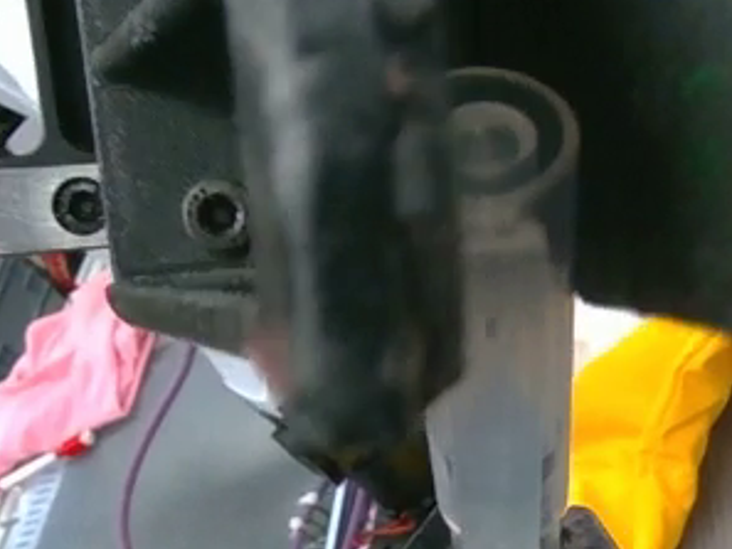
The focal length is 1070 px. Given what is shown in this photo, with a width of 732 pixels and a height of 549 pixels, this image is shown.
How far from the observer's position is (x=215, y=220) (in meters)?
0.110

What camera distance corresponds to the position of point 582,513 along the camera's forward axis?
0.132m

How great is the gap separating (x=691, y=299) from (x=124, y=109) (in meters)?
0.068

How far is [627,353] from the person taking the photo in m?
0.589

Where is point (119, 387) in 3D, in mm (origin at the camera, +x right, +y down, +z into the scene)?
(-217, 105, 1000)

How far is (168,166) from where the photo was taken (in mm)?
110

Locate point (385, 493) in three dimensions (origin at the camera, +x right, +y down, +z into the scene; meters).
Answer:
(0.014, 0.141, 0.680)

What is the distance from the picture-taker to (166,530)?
2.736 feet

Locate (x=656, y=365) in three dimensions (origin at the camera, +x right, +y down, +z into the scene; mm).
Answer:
(159, 49, 566)

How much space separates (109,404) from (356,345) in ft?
3.202

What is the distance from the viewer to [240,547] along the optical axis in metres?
0.766

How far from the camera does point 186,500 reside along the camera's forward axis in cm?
84.4

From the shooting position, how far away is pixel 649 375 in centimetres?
56.8

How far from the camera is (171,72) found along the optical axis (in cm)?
10.7
